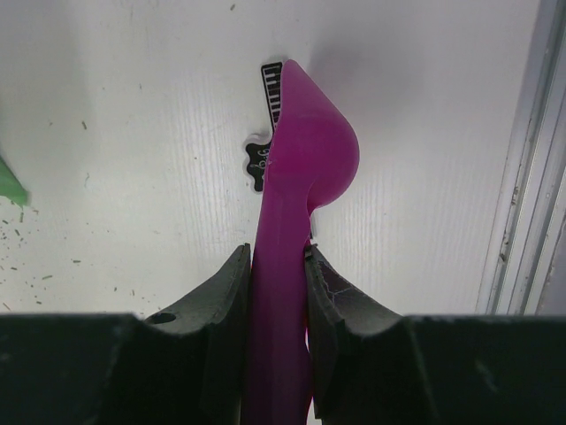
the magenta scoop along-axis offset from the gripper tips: 4 centimeters
